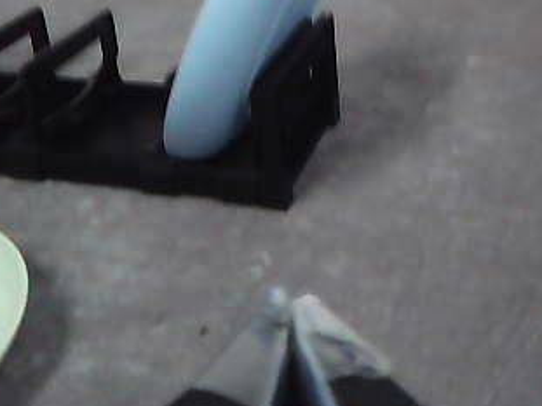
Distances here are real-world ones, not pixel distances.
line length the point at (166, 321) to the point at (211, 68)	126 millimetres
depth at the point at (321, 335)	116 millimetres
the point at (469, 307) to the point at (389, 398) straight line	286 millimetres
